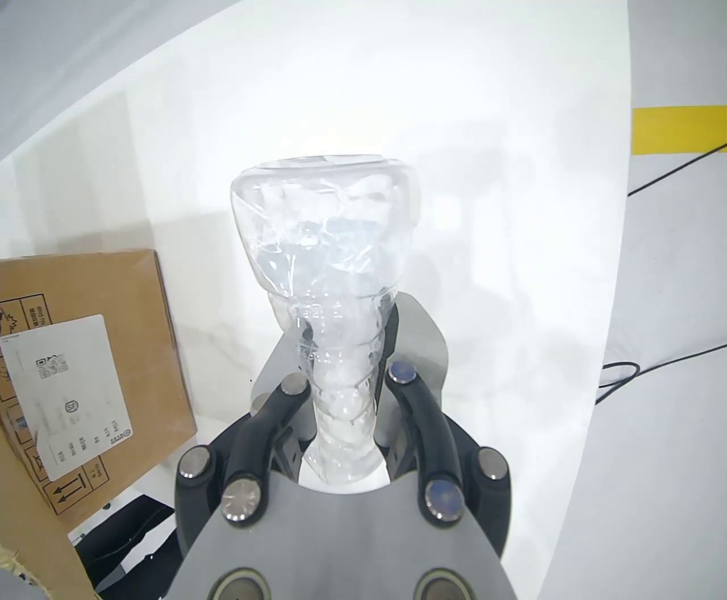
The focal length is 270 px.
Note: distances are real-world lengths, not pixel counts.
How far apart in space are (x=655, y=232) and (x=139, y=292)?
0.963 metres

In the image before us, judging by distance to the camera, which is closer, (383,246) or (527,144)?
(383,246)

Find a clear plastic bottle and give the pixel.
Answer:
[326, 256]

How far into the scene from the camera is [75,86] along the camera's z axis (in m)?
0.267

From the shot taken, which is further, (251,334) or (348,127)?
(251,334)

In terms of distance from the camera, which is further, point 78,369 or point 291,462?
point 78,369

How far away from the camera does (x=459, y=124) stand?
6.70 inches

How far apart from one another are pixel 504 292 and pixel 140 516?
130.3cm

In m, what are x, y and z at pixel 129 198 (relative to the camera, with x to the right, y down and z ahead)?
(-0.244, -0.109, 0.282)

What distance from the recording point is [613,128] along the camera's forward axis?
144mm

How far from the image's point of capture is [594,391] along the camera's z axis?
17.7 centimetres

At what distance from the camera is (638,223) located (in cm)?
58.6

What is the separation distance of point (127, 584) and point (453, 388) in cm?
121.6

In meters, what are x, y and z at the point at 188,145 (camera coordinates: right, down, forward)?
(-0.153, -0.140, 0.240)

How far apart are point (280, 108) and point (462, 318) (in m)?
0.210

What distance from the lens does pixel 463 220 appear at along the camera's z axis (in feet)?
0.603

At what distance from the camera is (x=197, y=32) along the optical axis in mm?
208

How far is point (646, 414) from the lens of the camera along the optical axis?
2.189 ft
